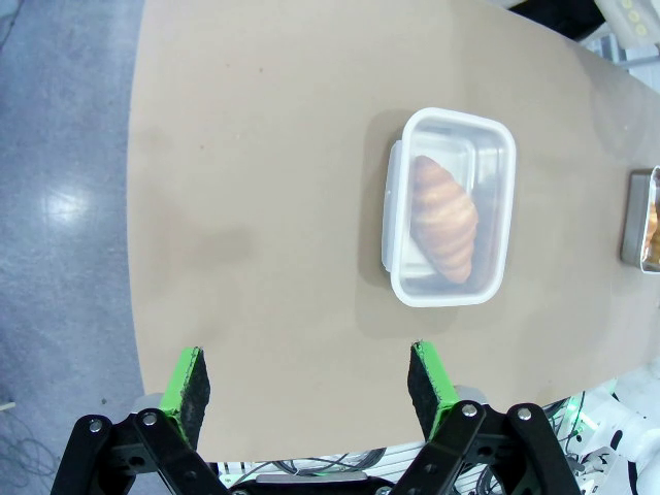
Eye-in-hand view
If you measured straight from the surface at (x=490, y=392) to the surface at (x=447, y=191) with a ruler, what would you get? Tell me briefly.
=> Looks like 12.1 inches.
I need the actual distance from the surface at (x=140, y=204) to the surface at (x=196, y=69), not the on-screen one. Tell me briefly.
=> Roughly 5.8 inches in a straight line.
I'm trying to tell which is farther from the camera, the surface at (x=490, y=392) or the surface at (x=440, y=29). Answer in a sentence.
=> The surface at (x=490, y=392) lies farther out.
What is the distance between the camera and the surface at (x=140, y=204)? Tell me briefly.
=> Around 13.6 inches.
